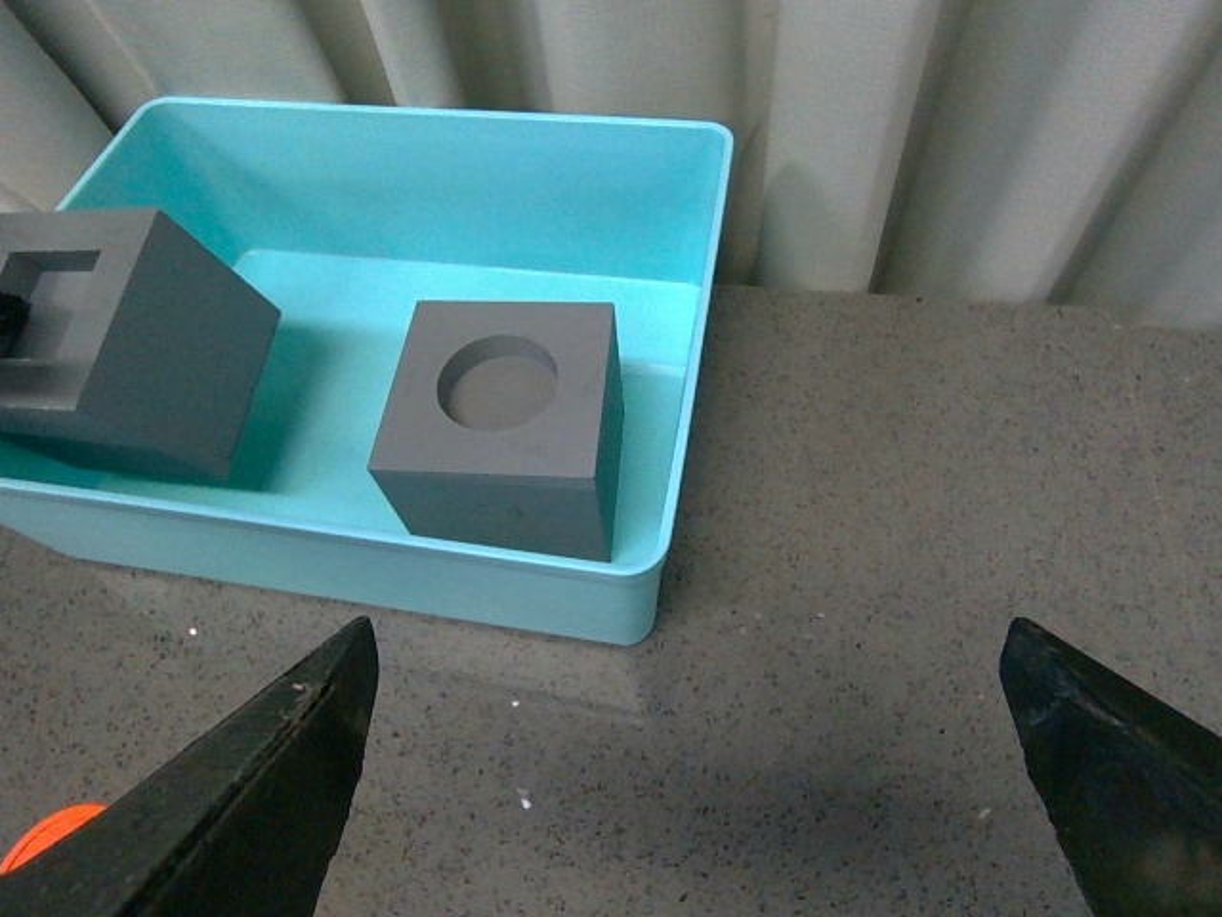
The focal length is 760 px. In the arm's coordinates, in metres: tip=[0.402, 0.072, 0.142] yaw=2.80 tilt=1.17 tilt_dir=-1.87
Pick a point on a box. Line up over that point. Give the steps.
Box: pixel (650, 574)
Where the gripper would land: (688, 890)
Gap right in the image ≈ -0.008 m
Gap up in the image ≈ 0.078 m
Image right, in the arm's axes = (cos(yaw), sin(yaw)) = (cos(2.80), sin(2.80)) = (-0.942, 0.335)
Image up, in the arm's axes = (-sin(yaw), cos(yaw)) = (-0.335, -0.942)
Move = gap right · image right + gap up · image up = -0.008 · (-0.942, 0.335) + 0.078 · (-0.335, -0.942) = (-0.019, -0.076) m
New position = tip + move = (0.402, 0.072) + (-0.019, -0.076) = (0.383, -0.004) m
Length of the move = √((-0.019)² + (-0.076)²) = 0.078 m
Lined up before the move (within 0.02 m)? 0.078 ≥ 0.02, so no
